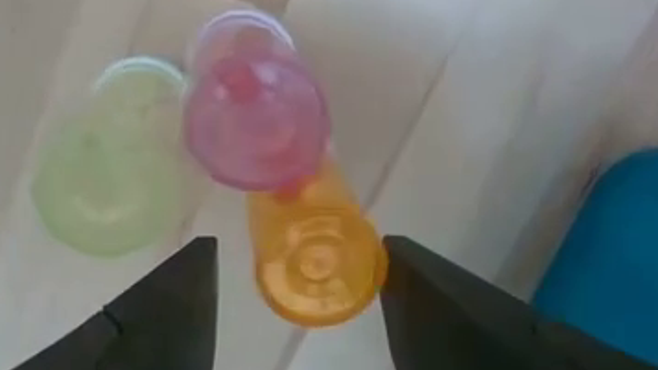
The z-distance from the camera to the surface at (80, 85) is 14 centimeters.
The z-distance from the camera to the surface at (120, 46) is 14 centimeters.
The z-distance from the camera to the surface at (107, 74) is 14 centimeters.
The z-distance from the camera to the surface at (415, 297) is 9 centimeters.
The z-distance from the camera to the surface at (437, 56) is 16 centimeters.
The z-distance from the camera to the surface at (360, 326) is 18 centimeters.
